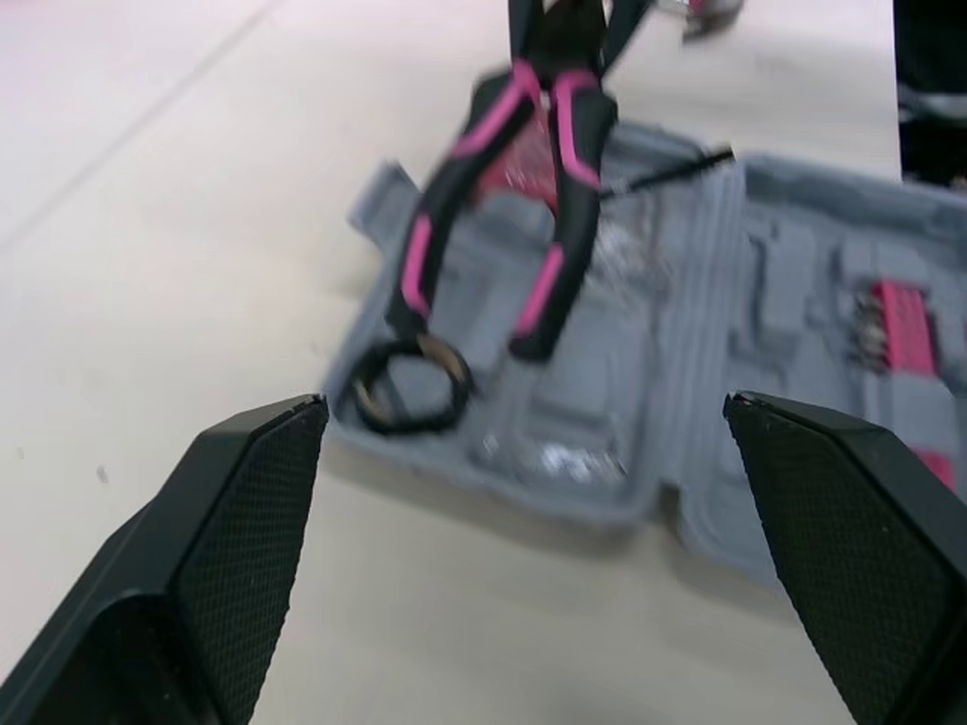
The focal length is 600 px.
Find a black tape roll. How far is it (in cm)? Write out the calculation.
Pixel: (428, 348)
Endpoints: (354, 398), (470, 376)
Span in pixels = √((470 − 354)² + (398 − 376)²) = 118 px
Physical span ≈ 4.5 cm
Depth = focal length × physical span ÷ span in pixels = 600 × 4.5 ÷ 118 = 22.9 cm
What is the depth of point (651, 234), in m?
0.279
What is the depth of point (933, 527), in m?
0.060
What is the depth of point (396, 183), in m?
0.287
